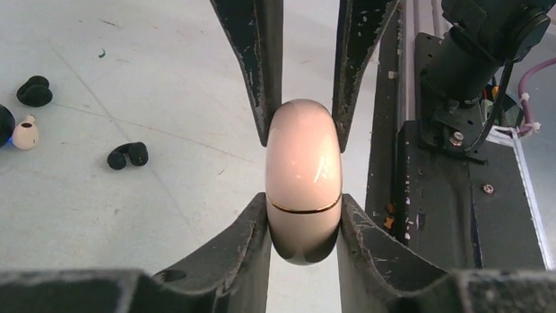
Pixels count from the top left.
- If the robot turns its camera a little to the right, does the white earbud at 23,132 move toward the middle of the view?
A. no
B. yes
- A. no
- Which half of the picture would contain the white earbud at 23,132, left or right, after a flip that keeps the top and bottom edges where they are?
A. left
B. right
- B. right
